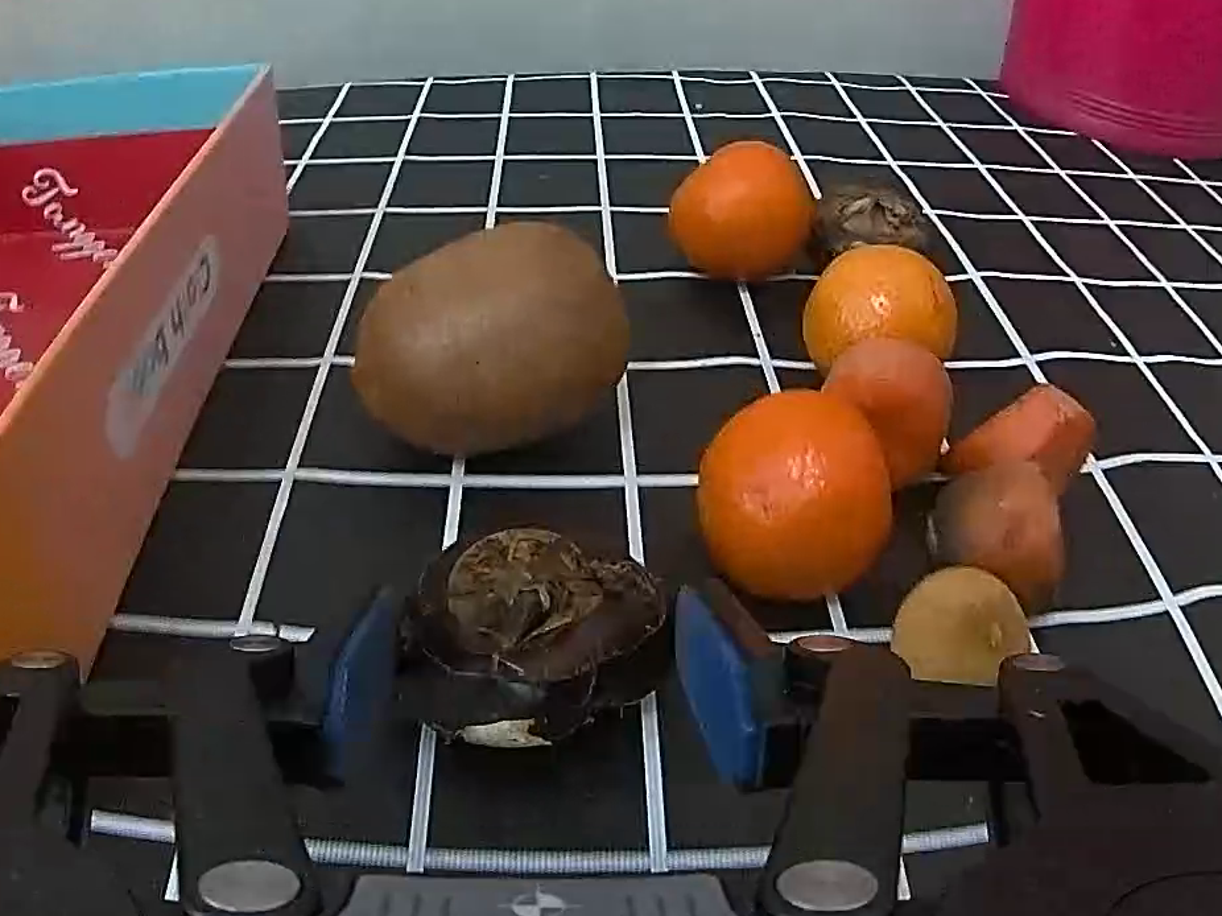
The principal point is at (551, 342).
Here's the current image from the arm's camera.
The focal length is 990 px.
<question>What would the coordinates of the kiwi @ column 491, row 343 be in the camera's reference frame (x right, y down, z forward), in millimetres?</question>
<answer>(-10, -4, 211)</answer>
